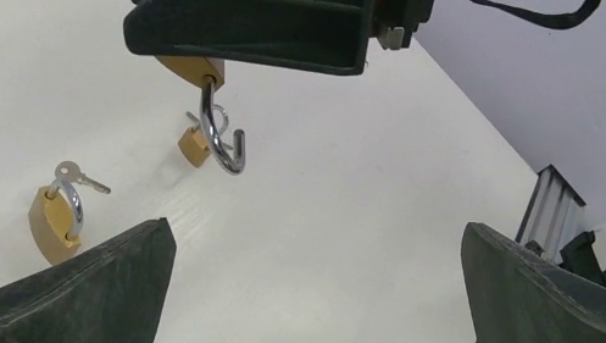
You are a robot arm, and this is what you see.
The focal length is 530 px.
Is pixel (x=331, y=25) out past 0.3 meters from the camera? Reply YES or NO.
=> NO
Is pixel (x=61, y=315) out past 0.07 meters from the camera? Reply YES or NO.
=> YES
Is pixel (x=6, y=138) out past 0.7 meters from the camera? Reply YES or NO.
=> NO
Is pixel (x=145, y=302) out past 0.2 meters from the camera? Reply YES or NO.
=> NO
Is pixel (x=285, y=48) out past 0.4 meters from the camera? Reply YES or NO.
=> NO
